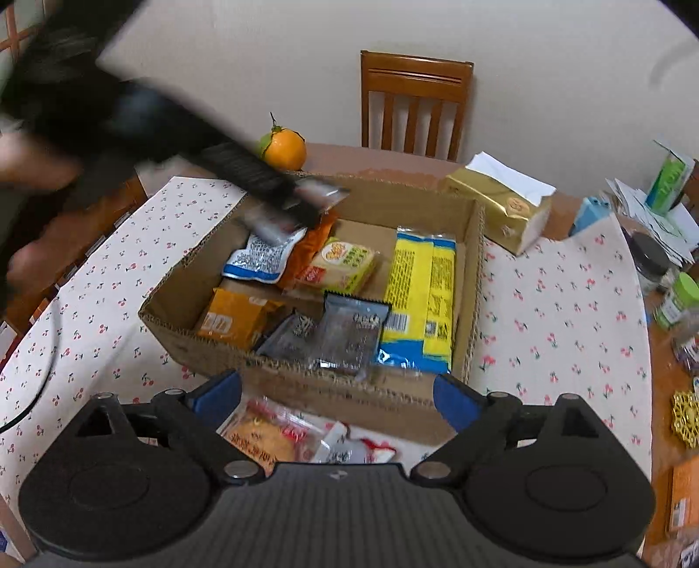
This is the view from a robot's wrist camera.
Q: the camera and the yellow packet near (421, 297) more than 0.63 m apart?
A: no
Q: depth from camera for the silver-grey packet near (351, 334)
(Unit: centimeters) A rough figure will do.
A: 26 cm
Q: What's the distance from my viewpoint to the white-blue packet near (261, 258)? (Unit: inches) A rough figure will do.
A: 13 in
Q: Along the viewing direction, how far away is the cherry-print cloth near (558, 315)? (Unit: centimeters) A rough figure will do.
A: 31 cm
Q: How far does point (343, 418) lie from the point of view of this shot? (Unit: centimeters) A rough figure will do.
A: 23 cm
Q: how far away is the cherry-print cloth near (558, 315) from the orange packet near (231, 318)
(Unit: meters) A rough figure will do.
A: 0.35 m
